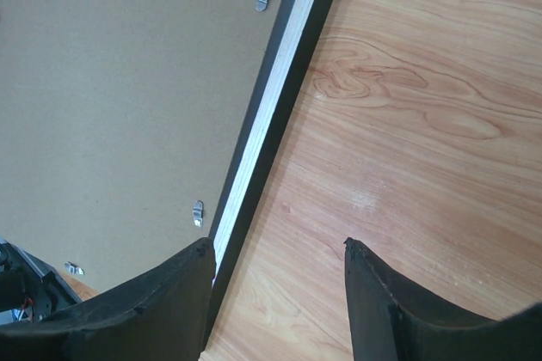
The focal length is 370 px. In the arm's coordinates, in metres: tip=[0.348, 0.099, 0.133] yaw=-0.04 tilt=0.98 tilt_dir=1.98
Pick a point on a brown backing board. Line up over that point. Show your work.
Brown backing board: at (99, 90)
Spot straight below the gripper: (379, 225)
Error right in the image ≈ -0.215 m
Error up in the image ≈ 0.107 m
Image right, in the arm's axes = (cos(yaw), sin(yaw)) = (cos(-0.04), sin(-0.04)) = (0.999, -0.040)
Image up, in the arm's axes = (-sin(yaw), cos(yaw)) = (0.040, 0.999)
Move = error right × image right + error up × image up = -0.215 × (0.999, -0.040) + 0.107 × (0.040, 0.999) = (-0.211, 0.115) m
New position = tip + move = (0.348, 0.099) + (-0.211, 0.115) = (0.137, 0.214) m
Length of the move = √((-0.211)² + 0.115²) = 0.240 m
Lined up to begin with (within 0.02 m)? 0.240 ≥ 0.02, so no
